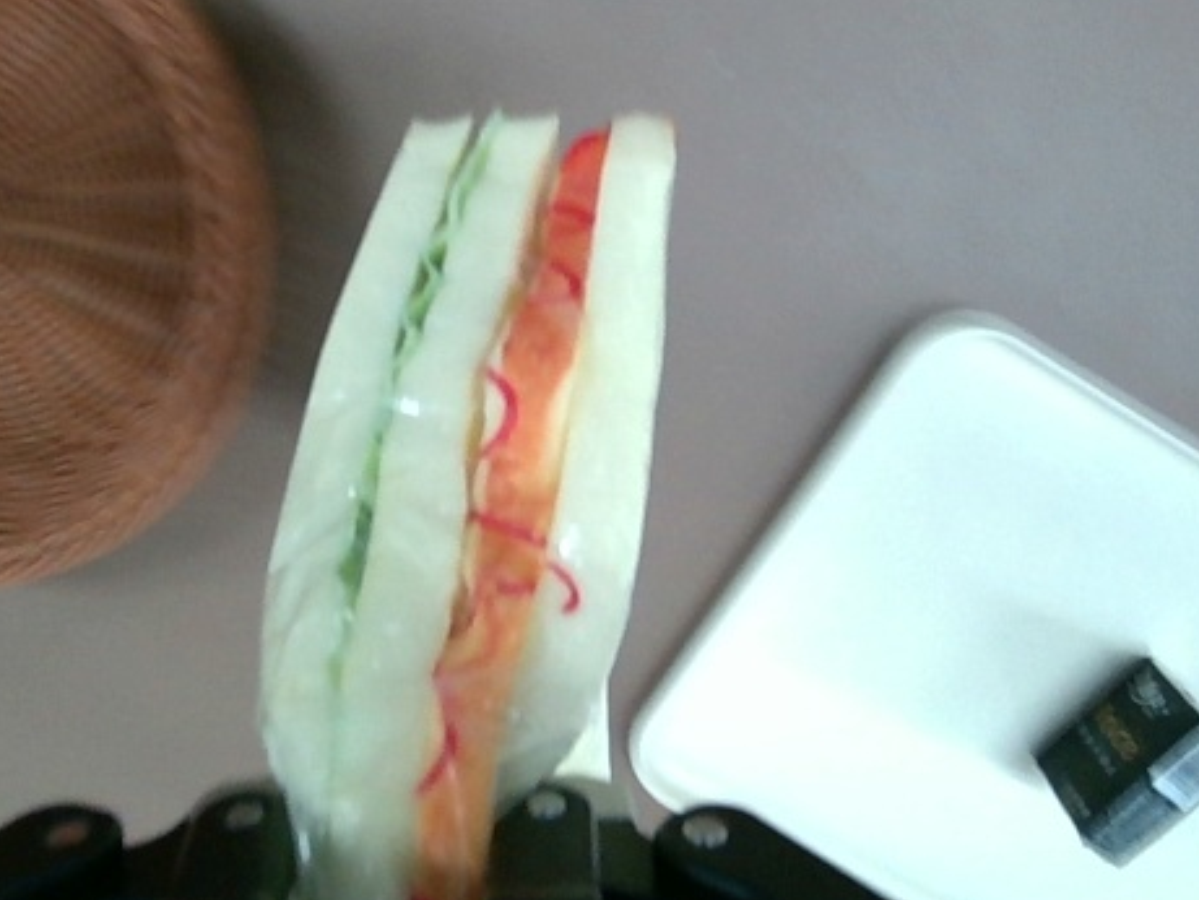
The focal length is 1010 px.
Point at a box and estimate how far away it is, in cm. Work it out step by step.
Pixel: (1140, 758)
Opposite edges: (1072, 818), (1193, 708)
Apparent size = √((1193 - 1072)² + (818 - 708)²) = 164 px
Real size ≈ 6.9 cm
Depth = focal length · real size / apparent size = 1010 · 6.9 / 164 = 42.5 cm
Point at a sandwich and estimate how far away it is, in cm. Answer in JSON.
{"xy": [469, 524], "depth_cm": 11.8}
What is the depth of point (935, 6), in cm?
38.7
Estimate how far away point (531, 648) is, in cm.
11.6
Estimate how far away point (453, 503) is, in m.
0.119
